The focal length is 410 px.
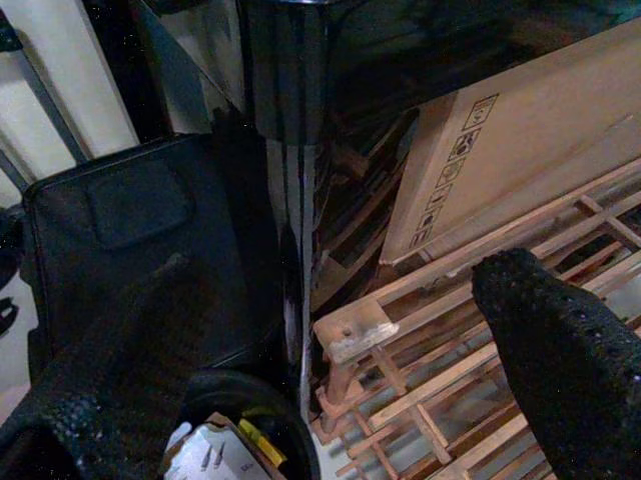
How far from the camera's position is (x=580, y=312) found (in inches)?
2.76

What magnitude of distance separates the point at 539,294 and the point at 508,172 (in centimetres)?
27.7

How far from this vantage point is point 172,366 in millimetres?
77

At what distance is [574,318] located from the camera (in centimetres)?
7.0

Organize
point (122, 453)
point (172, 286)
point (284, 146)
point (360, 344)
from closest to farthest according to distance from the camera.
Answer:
1. point (122, 453)
2. point (172, 286)
3. point (284, 146)
4. point (360, 344)

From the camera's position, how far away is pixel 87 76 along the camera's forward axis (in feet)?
2.503

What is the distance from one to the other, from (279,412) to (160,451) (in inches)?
16.46

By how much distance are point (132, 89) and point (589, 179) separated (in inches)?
30.29

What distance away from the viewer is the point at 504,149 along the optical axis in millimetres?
289

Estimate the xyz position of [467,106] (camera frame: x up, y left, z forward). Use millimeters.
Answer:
(72, -81, 225)

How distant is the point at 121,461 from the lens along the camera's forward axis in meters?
0.061

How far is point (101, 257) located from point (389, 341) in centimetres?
47.0

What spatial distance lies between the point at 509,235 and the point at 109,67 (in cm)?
75.5

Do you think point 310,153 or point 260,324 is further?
point 260,324

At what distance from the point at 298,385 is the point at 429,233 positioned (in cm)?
21.5

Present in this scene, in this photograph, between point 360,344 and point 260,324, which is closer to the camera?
point 360,344

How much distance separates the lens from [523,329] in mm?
82

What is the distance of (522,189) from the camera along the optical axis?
0.369m

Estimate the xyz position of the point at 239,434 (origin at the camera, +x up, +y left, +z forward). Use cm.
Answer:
(-25.2, 10.2, 50.9)

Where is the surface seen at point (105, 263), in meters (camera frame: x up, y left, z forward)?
(-0.041, 0.305, 0.573)

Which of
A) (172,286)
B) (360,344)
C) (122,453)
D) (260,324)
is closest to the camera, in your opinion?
(122,453)

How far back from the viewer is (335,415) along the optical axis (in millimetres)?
435

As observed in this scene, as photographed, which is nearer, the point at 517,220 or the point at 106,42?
the point at 517,220
